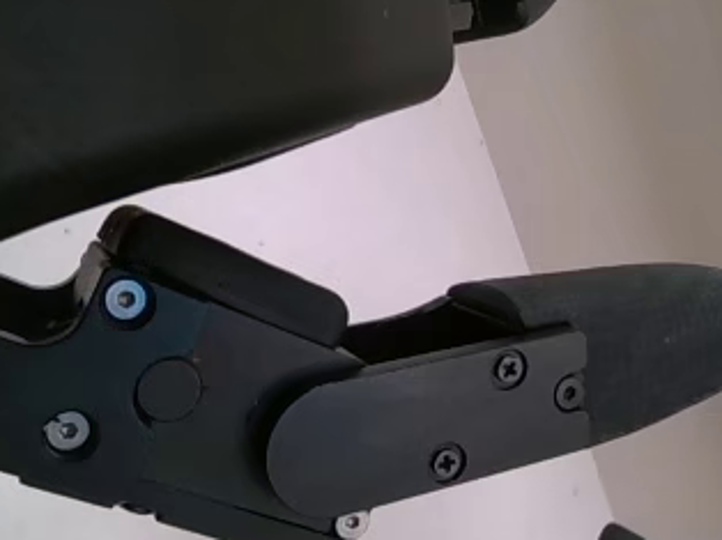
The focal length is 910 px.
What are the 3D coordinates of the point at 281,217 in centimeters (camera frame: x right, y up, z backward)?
(-2.7, 1.8, -31.6)

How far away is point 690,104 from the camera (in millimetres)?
413

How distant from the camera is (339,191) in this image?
0.352 metres

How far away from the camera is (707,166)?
0.418 m

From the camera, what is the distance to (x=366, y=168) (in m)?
0.374

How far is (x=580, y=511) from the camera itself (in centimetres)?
46.3

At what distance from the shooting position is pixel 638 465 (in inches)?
19.35

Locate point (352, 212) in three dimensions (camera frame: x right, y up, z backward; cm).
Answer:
(-0.3, 2.2, -35.6)

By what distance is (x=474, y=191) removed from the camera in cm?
45.8

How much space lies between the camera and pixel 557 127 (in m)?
0.457

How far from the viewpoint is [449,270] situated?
0.412m

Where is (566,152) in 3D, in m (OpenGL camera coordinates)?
(0.105, 0.059, -0.458)

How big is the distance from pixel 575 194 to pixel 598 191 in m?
0.013
